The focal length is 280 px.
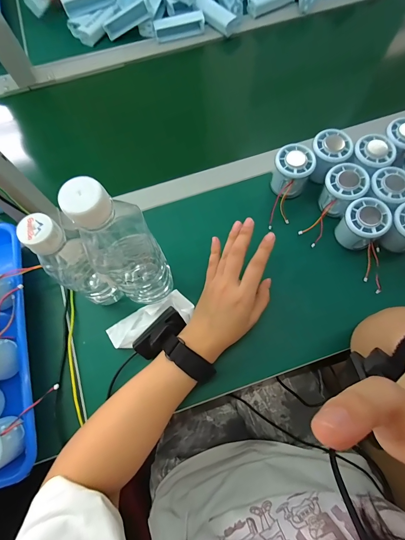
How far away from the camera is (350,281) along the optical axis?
0.39 meters

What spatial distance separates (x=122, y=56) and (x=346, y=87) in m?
1.09

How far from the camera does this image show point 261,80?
1.35m

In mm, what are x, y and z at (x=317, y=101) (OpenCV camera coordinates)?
(550, -799, 1334)

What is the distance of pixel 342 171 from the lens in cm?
38.5

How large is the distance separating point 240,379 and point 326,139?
0.36m

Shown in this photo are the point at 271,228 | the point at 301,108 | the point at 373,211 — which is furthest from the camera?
the point at 301,108

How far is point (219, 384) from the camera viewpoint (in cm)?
33.6

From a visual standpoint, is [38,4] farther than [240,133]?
No

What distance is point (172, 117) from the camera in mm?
1718

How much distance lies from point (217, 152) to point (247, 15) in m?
1.17

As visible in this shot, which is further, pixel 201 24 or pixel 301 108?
pixel 301 108

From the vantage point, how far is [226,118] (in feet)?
5.24

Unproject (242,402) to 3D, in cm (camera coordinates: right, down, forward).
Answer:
(6.8, 22.6, 46.1)

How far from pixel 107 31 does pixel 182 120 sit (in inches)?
47.89

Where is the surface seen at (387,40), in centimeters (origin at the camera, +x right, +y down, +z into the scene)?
(72.7, -89.4, 109.0)

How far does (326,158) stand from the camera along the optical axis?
0.40 meters

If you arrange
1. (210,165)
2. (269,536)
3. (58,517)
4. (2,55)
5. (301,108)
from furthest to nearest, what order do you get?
(210,165)
(301,108)
(2,55)
(269,536)
(58,517)

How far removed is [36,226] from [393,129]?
485mm

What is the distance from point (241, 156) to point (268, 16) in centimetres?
111.6

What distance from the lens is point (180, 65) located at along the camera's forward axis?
4.951ft

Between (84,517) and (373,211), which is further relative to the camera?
(373,211)

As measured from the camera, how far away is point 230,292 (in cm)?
32.0
